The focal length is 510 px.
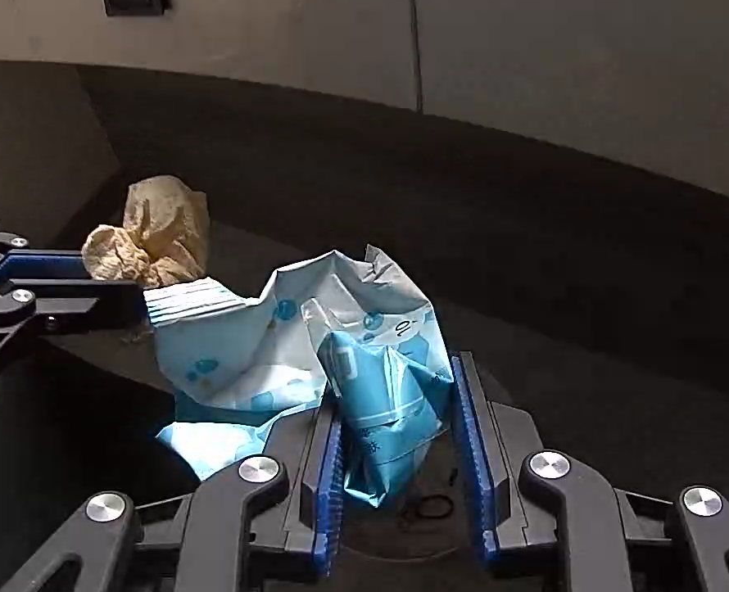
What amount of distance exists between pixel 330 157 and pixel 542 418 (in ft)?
1.663

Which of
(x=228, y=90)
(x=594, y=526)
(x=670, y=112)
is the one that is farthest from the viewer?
(x=228, y=90)

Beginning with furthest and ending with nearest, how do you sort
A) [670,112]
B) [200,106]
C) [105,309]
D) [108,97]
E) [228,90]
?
[108,97]
[200,106]
[228,90]
[670,112]
[105,309]

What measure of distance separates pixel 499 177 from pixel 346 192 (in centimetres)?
26.0

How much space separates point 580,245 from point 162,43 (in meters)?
0.524

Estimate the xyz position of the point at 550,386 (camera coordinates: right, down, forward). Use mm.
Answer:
(292, 147, 757)

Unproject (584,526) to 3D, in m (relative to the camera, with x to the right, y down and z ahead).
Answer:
(0.031, 0.034, 0.063)

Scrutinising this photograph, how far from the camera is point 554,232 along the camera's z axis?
23.86 inches

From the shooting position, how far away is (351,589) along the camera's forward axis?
626 mm

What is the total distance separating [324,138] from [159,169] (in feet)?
1.780

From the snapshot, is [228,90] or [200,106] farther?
[200,106]

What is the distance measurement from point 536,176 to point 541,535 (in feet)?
1.774

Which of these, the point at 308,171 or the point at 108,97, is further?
the point at 108,97

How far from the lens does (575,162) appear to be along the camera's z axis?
19.83 inches

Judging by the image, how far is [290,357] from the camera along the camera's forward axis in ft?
0.473

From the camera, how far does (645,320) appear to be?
64.2cm

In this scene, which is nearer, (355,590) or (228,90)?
(355,590)

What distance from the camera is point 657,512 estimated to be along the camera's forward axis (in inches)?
2.71

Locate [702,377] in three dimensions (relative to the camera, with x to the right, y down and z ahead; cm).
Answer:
(53.1, 14.1, 66.8)

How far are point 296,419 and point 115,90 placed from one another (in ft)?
3.334

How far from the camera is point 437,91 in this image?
0.247 meters

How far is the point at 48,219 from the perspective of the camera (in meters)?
1.013

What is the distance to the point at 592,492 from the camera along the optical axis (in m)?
0.070
